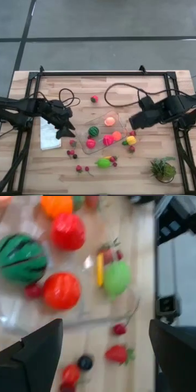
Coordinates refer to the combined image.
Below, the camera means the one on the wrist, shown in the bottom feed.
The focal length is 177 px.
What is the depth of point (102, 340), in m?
0.309
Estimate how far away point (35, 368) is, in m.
0.066
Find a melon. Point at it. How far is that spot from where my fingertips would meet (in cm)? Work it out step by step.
Where the fingertips would meet: at (107, 326), depth ≈ 11.0 cm
Melon: at (21, 257), depth ≈ 19.5 cm
Ahead = object depth − fingertip depth = 19.5 − 11.0 = 8.5 cm
Right of the fingertips ≈ -8.7 cm
Down from the fingertips ≈ -6.1 cm
Distance = √(ahead² + right² + down²) = √(8.5² + (-8.7)² + (-6.1)²) = 13.6 cm
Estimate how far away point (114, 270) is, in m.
0.318
